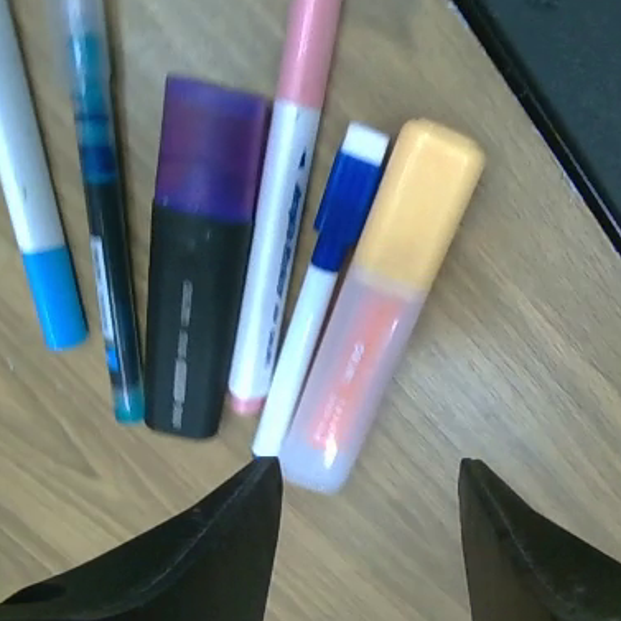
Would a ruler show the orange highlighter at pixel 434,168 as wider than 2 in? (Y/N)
N

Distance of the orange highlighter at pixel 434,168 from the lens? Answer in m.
~0.166 m

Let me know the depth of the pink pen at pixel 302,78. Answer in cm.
~16.7 cm

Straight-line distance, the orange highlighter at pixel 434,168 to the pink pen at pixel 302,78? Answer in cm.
~4.2 cm

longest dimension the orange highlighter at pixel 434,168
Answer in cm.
~11.7 cm

